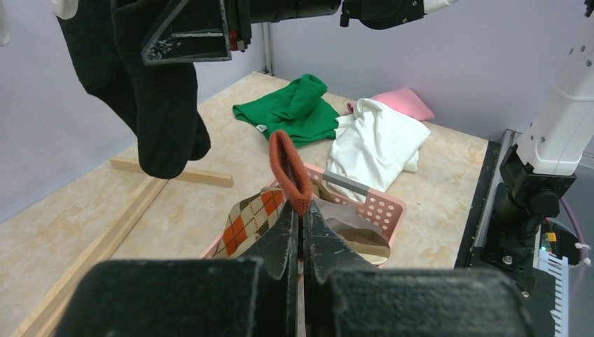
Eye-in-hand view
[request] distance from camera to the surface at (219, 57)?
[reply] About 28.9 cm
[request] Not the pixel distance, the real one: how far is the surface at (403, 165) from the surface at (548, 75)?
[reply] About 37.3 cm
[request] Need depth of the surface at (35, 138) from the camera.
[reply] About 55.9 cm
[request] Has the surface at (166, 233) got more than 67 cm of space between it and the camera?
[reply] No
[request] Looking at this photo, is the surface at (548, 75) or the surface at (386, 91) farther from where the picture was taken?
[reply] The surface at (386, 91)
[request] The surface at (454, 128) farther than the surface at (403, 165) by?
[reply] About 20.9 cm
[request] How much is the distance from the surface at (386, 91) to the surface at (219, 57)?
[reply] About 66.4 cm
